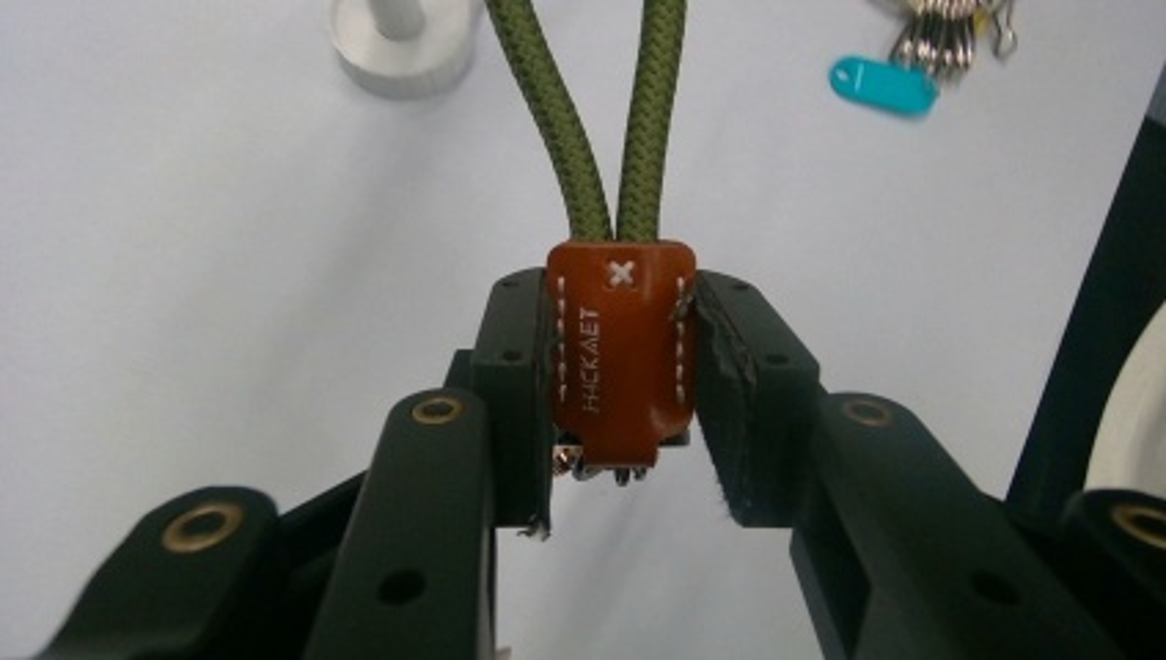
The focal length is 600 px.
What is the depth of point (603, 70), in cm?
26.3
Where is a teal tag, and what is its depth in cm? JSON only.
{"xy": [884, 86], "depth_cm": 26.8}
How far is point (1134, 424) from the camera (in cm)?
31.2
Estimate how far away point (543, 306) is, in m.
0.10
